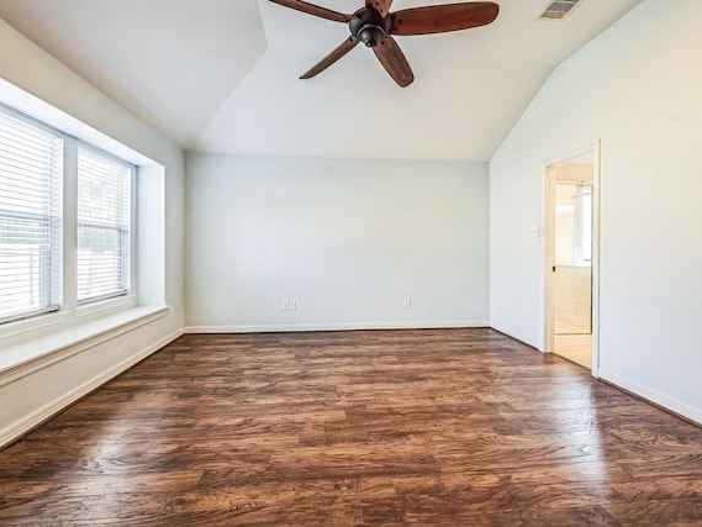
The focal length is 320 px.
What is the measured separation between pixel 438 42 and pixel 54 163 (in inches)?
129

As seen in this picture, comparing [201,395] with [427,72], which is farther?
[427,72]

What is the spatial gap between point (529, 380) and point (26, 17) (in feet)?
13.7

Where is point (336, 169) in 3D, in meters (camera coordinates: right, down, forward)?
(-0.20, -1.27, 4.39)

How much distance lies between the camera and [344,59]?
3.05 metres

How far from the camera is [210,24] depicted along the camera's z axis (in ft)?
7.81

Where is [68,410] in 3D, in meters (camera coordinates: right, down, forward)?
(-1.92, 1.00, 2.23)

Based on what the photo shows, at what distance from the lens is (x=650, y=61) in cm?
229

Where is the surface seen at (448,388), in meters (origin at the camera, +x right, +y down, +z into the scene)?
(0.77, 0.98, 2.55)

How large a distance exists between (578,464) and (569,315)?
3753 mm

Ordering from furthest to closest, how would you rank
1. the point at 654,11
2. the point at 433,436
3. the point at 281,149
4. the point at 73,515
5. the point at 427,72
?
the point at 281,149, the point at 427,72, the point at 654,11, the point at 433,436, the point at 73,515

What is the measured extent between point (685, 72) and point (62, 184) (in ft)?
14.8

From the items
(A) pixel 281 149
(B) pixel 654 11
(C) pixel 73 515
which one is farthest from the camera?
(A) pixel 281 149

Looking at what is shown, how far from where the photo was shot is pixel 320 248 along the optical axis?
439cm

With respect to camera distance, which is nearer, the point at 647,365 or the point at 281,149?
the point at 647,365

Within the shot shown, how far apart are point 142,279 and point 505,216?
4.48 m

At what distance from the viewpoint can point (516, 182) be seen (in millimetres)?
3943

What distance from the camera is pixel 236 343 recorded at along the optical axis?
382 centimetres

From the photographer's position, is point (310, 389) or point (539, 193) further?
point (539, 193)

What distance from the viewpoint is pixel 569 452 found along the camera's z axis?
5.62 ft

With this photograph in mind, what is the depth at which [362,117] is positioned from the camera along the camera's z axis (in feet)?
12.3

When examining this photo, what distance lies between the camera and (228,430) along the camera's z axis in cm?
197

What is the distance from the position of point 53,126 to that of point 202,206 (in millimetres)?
1821
